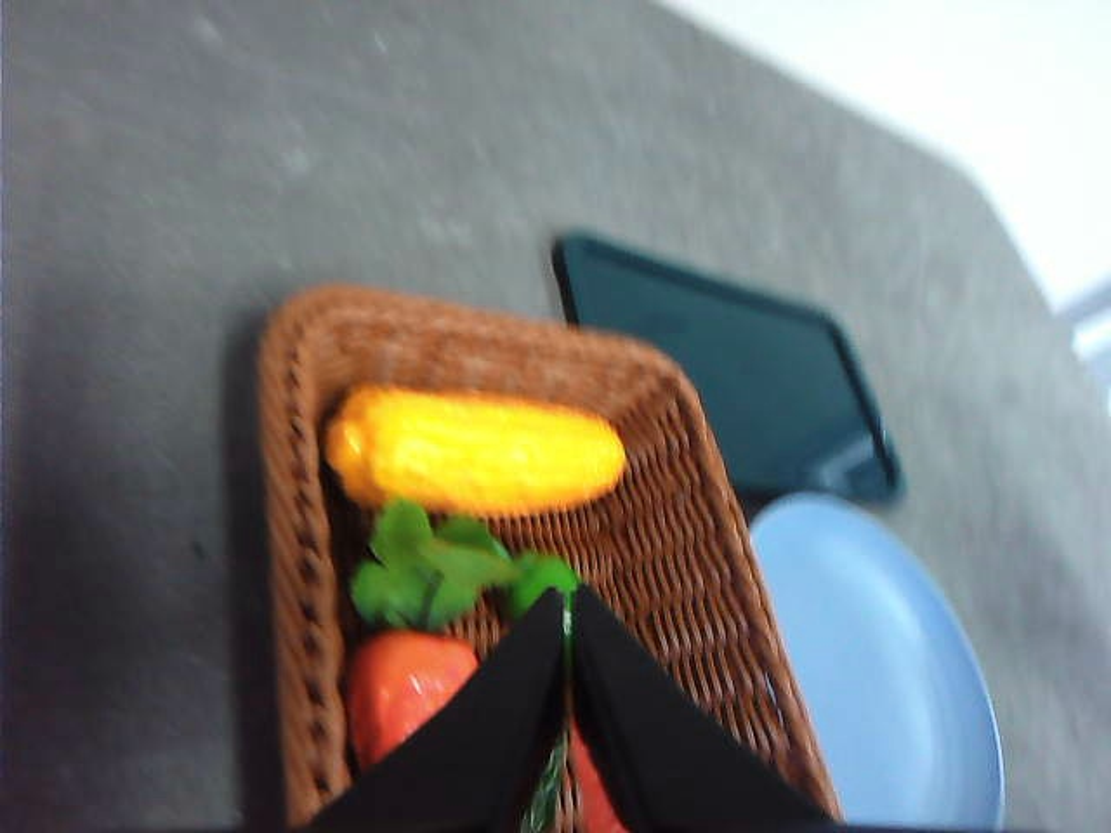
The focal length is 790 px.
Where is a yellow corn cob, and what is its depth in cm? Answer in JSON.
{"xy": [453, 452], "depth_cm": 27.6}
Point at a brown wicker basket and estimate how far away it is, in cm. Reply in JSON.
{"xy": [662, 545], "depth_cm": 35.1}
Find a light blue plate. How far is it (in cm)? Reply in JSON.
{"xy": [889, 675], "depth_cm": 45.3}
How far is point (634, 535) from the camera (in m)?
0.36
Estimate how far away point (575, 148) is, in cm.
53.2
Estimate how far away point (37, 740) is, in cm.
22.0
